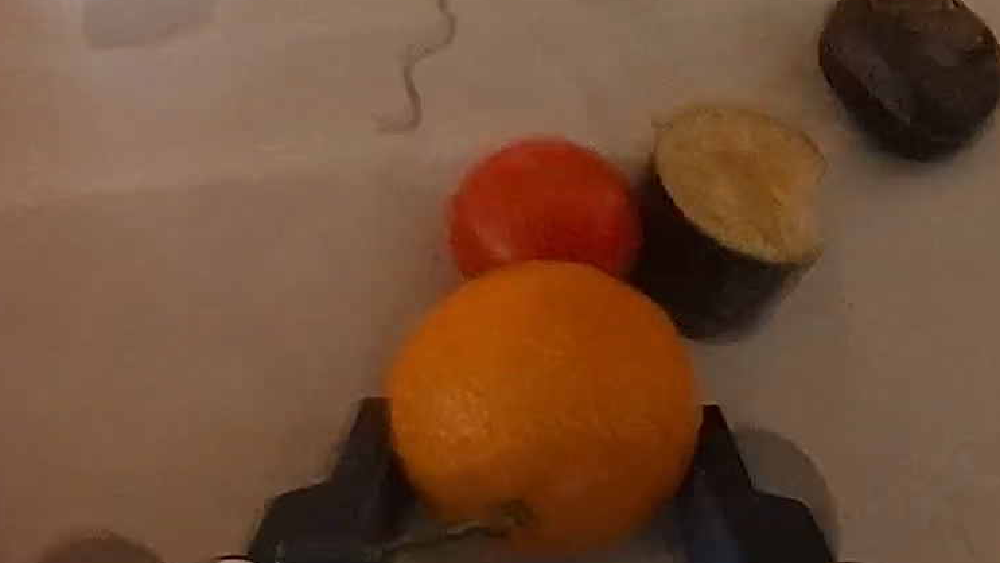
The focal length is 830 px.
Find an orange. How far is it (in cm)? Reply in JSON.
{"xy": [547, 396], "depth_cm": 9.6}
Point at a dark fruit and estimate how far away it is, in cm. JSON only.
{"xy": [914, 62], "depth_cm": 15.4}
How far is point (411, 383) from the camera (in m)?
0.103
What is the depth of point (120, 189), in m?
0.140
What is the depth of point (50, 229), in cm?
13.4
